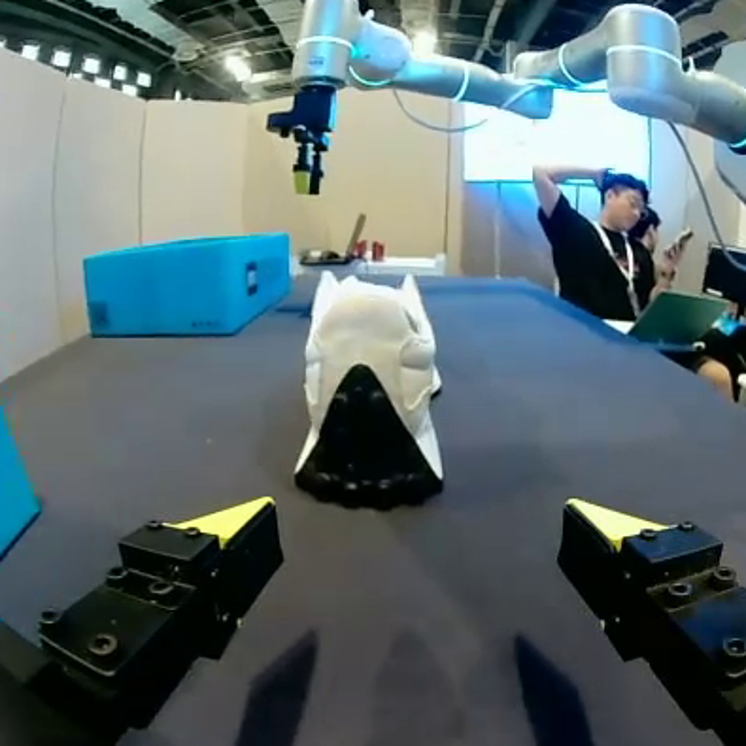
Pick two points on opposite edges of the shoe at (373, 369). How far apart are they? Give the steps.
Real size ≈ 12.6 cm
Edge pixels: (367, 502), (377, 283)
Apparent size = √((377 − 367)² + (502 − 283)²) = 219 px
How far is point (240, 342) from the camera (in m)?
0.517
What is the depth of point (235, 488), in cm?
22.8
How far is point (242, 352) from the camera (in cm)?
48.0
